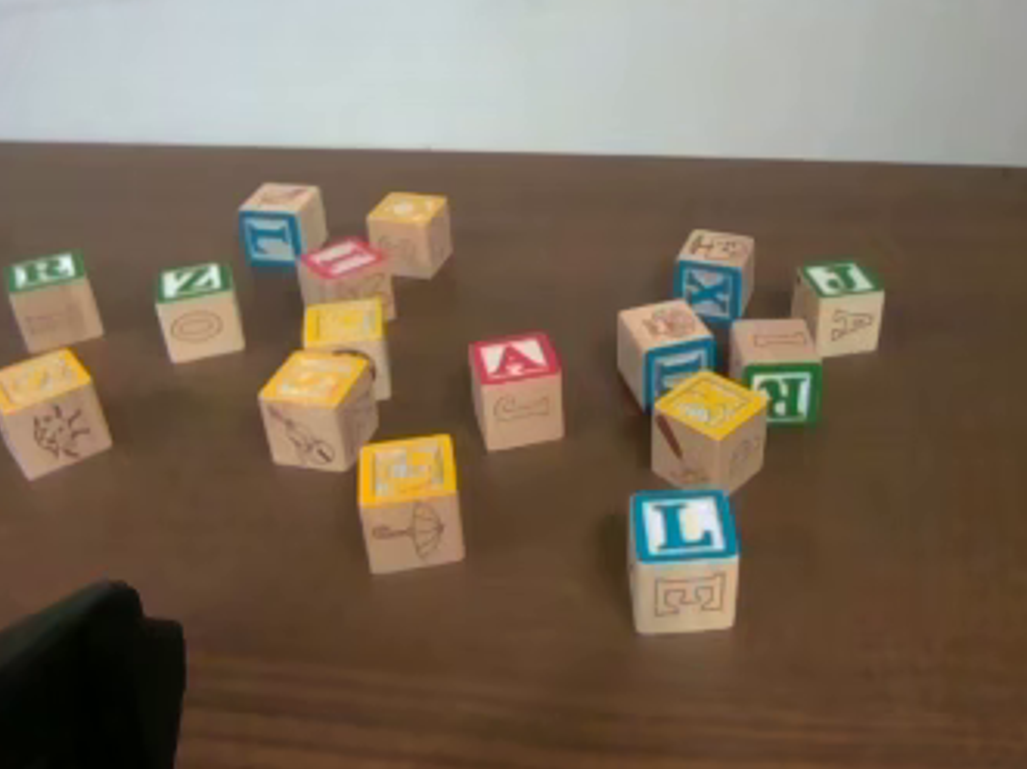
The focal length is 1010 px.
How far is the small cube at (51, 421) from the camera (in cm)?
37.1
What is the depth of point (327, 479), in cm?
36.4
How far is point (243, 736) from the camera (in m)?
0.27
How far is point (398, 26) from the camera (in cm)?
59.6
